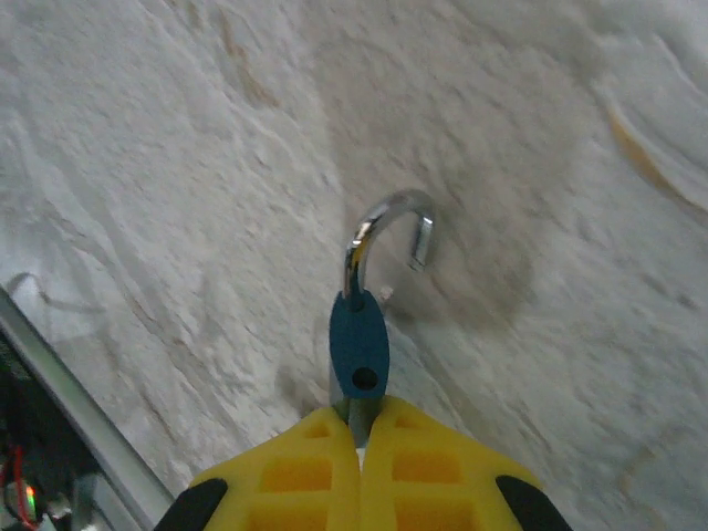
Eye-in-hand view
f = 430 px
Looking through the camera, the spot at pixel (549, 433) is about 8.5 cm away.
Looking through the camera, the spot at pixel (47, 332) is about 23.6 cm away.
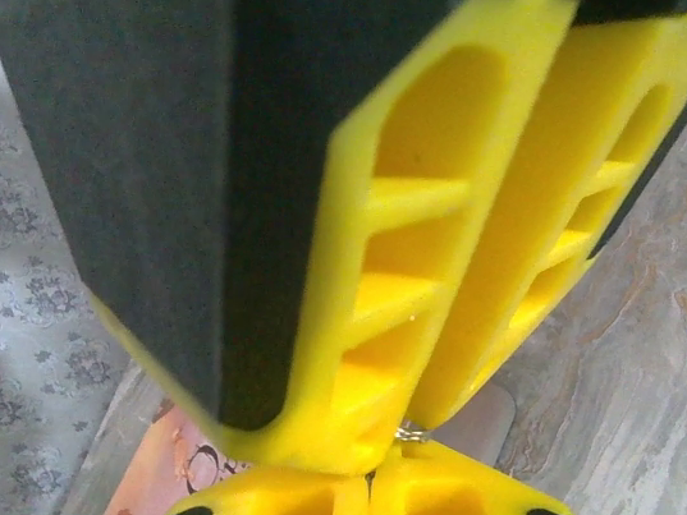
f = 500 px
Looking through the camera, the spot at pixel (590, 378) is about 23.7 cm away.
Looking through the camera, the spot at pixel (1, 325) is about 48.6 cm away.
